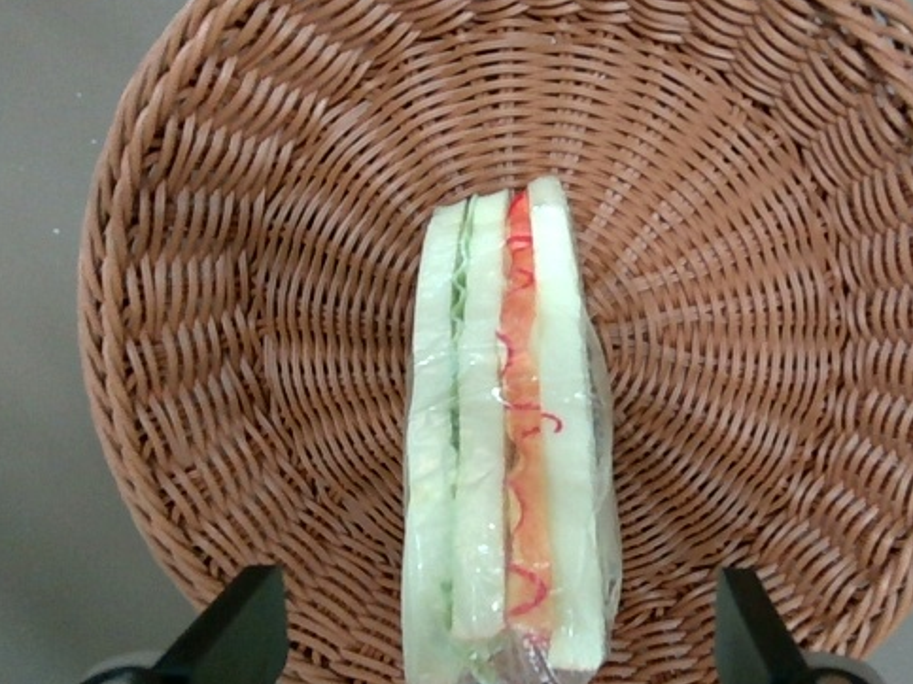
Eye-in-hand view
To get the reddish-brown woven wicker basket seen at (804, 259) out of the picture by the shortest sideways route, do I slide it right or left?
right
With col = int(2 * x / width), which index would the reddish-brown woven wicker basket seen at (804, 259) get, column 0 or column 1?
column 1
